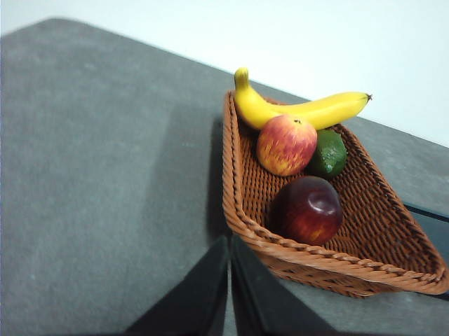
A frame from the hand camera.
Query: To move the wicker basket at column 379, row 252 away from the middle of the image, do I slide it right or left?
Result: right
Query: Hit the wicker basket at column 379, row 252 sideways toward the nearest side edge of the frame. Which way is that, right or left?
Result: right
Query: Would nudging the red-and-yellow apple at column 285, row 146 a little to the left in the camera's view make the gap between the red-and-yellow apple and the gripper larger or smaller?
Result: smaller
